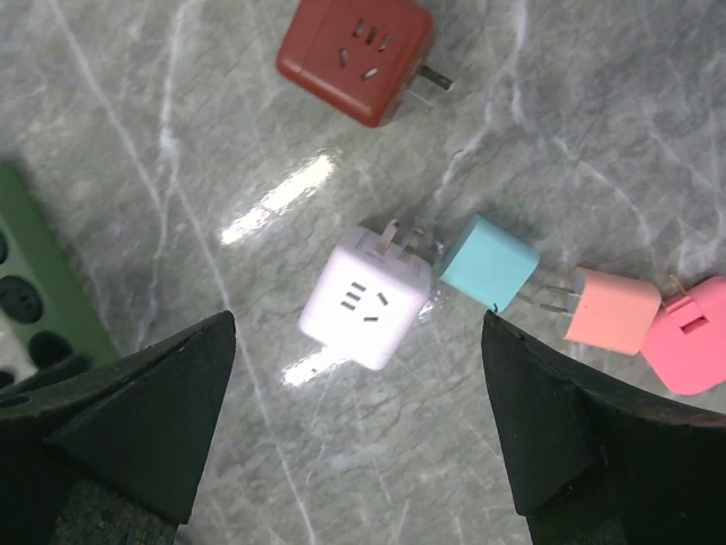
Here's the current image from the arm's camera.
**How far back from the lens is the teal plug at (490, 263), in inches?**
9.9 in.

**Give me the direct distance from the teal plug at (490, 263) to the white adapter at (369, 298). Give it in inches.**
2.8 in.

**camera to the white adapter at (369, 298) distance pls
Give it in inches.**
9.4 in.

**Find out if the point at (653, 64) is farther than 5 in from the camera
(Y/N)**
Y.

